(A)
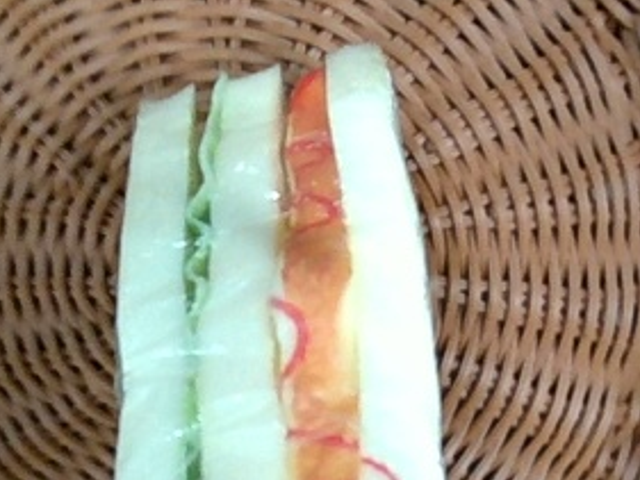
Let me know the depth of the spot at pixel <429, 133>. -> about 208mm
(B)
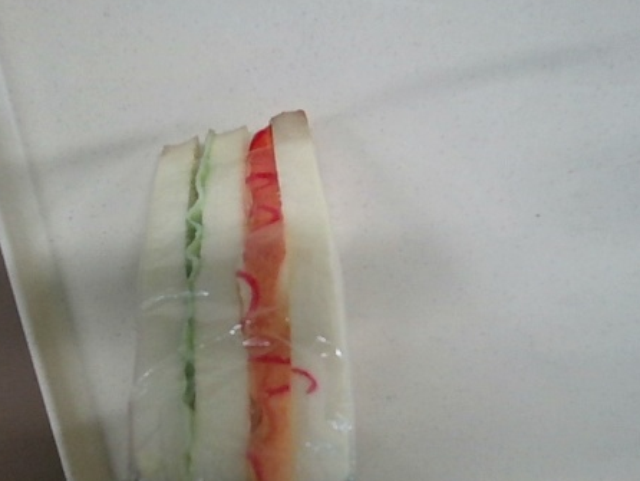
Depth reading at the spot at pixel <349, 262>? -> about 192mm
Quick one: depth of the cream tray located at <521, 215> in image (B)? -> about 192mm
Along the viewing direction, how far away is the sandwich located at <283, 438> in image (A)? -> about 121mm
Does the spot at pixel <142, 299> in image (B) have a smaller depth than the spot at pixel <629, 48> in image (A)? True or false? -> true
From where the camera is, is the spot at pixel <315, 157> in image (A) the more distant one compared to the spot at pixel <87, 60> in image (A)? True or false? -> false
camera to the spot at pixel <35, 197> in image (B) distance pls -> about 187mm
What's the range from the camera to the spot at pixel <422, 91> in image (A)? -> about 209mm
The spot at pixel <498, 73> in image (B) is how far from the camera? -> about 186mm
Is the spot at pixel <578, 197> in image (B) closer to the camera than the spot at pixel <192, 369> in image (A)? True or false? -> false
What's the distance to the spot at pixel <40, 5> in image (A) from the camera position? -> about 213mm
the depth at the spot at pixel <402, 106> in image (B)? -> about 187mm
